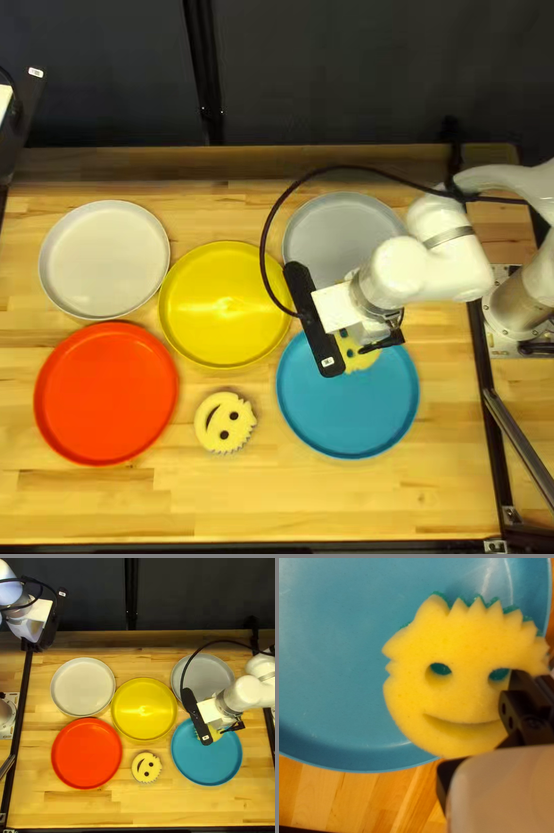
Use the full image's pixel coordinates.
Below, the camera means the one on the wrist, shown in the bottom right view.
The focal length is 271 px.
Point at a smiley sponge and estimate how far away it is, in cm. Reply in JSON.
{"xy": [461, 690], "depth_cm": 15.3}
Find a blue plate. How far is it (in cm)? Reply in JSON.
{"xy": [304, 660], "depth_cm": 20.6}
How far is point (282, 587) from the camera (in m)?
0.18
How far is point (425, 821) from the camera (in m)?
0.30
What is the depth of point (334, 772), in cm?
26.2
